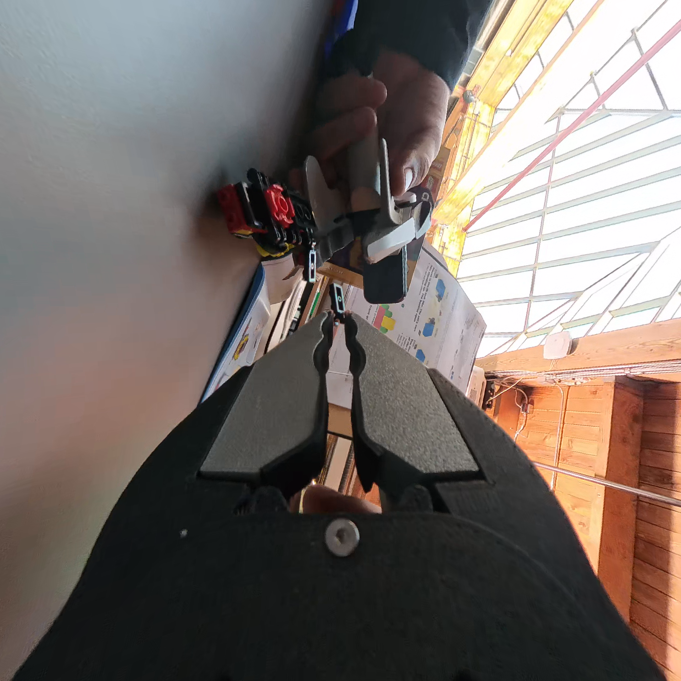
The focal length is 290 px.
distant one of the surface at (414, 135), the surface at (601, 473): The surface at (601, 473)
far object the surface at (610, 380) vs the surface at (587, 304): The surface at (587, 304)
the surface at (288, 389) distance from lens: 9 cm
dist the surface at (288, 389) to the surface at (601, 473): 304 cm
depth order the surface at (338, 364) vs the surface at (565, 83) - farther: The surface at (565, 83)
